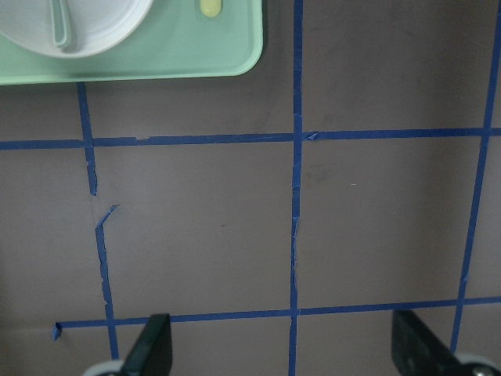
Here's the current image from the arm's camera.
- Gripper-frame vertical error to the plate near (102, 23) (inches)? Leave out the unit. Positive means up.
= 8.2
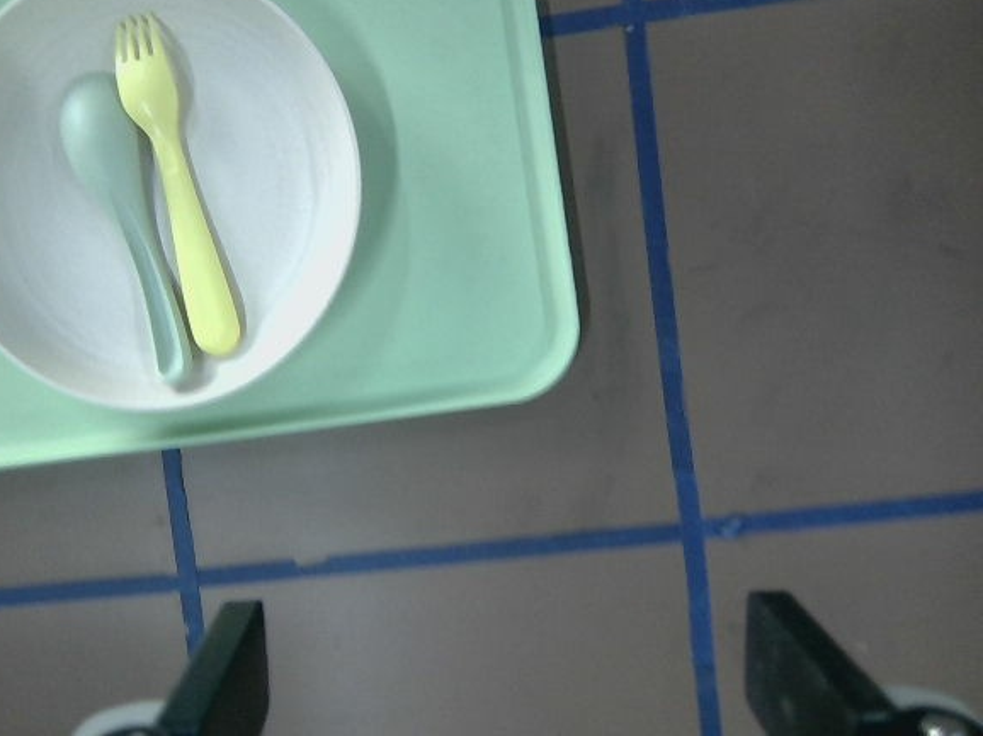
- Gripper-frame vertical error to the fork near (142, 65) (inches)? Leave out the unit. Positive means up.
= 6.2
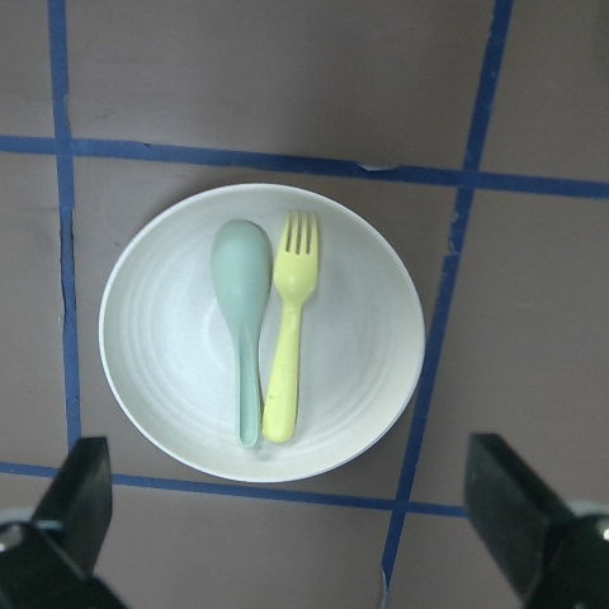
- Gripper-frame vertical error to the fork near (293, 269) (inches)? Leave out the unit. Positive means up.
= 0.7
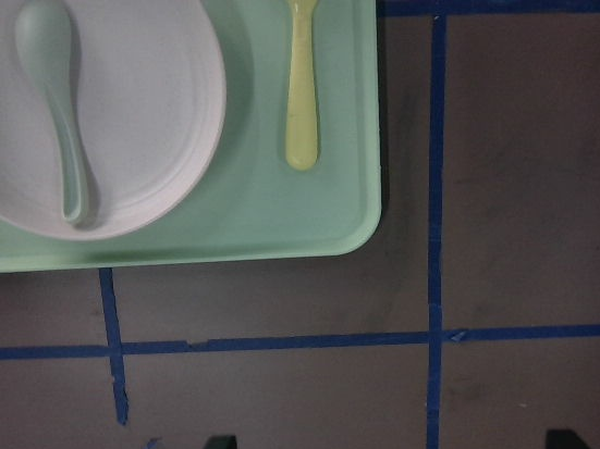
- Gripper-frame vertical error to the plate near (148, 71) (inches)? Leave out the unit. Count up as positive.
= 6.5
